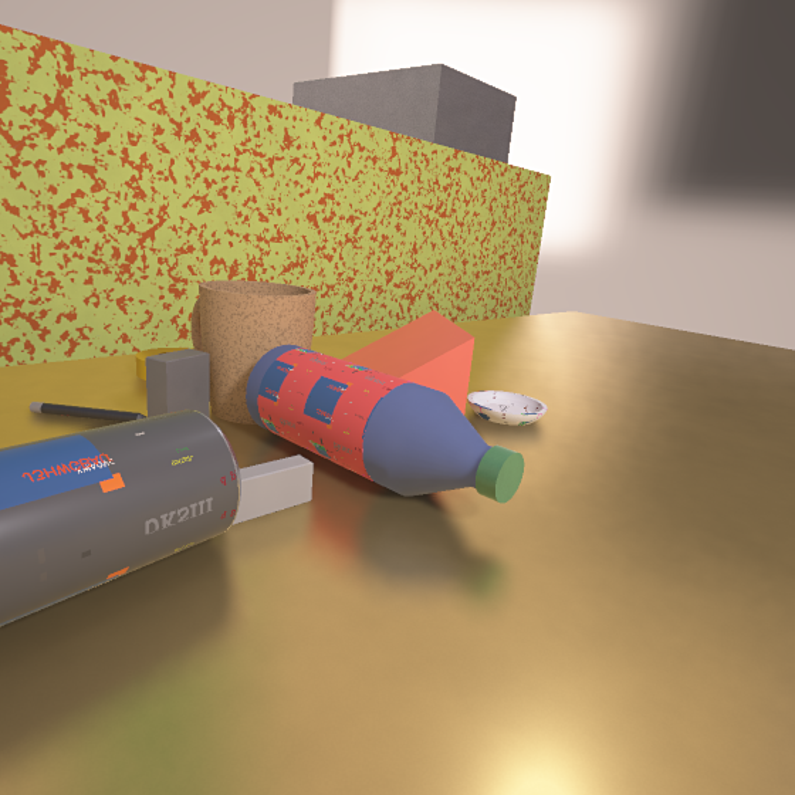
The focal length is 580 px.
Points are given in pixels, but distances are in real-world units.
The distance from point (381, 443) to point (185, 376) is 7 in.
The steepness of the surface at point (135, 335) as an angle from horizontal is 90 degrees.
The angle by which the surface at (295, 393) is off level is 66 degrees.
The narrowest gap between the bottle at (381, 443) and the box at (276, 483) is 1 in.
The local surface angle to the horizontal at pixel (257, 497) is 90 degrees.
